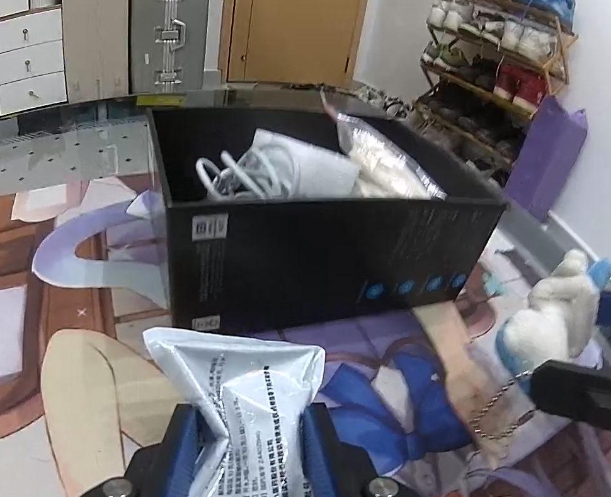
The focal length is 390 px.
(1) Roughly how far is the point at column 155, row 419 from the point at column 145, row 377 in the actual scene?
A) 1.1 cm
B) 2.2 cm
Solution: B)
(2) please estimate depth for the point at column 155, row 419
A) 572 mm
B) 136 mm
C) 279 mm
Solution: B)
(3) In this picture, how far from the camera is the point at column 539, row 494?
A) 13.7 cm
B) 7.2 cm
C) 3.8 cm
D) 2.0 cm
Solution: A)
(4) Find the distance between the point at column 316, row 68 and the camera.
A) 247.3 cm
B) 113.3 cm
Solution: A)
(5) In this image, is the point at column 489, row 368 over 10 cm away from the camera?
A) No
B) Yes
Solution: B)
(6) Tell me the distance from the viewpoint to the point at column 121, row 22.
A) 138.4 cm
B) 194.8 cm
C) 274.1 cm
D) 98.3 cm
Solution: A)
